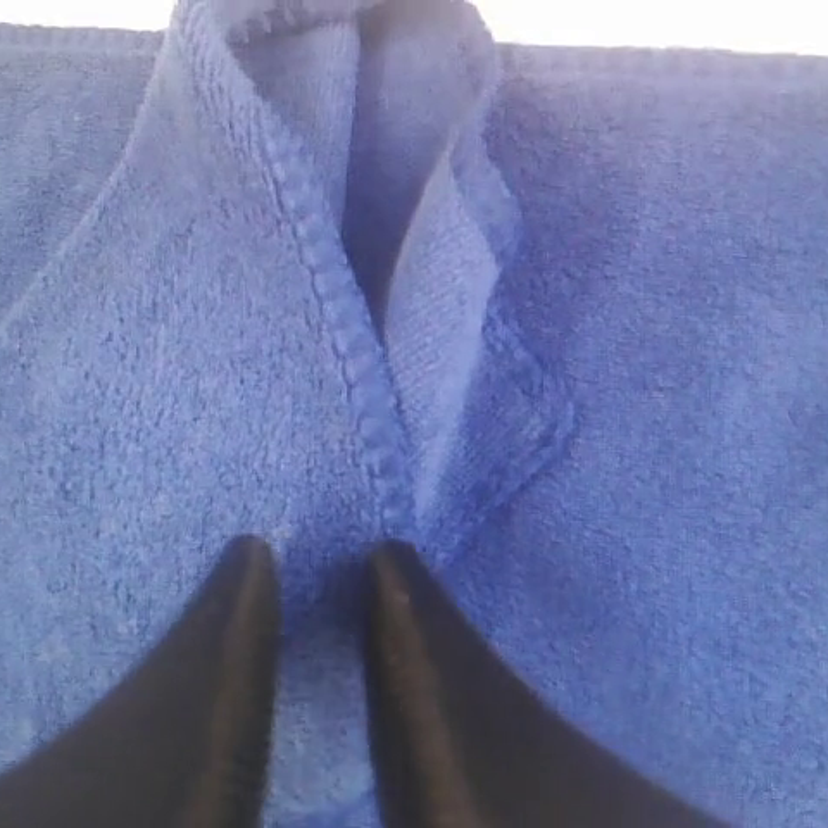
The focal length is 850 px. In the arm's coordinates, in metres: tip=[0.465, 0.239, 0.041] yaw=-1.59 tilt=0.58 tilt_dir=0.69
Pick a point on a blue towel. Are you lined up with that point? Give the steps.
Blue towel: at (6, 473)
Spot straight below the gripper: (375, 575)
Gap right in the image ≈ -0.076 m
Gap up in the image ≈ 0.016 m
Image right, in the arm's axes = (cos(yaw), sin(yaw)) = (cos(-1.59), sin(-1.59)) = (-0.019, -1.000)
Image up, in the arm's axes = (-sin(yaw), cos(yaw)) = (1.000, -0.019)
Move = gap right × image right + gap up × image up = -0.076 × (-0.019, -1.000) + 0.016 × (1.000, -0.019) = (0.017, 0.076) m
New position = tip + move = (0.465, 0.239) + (0.017, 0.076) = (0.482, 0.315) m
Distance to move = √(0.017² + 0.076²) = 0.078 m
Lined up (within 0.02 m)? 0.078 ≥ 0.02, so no
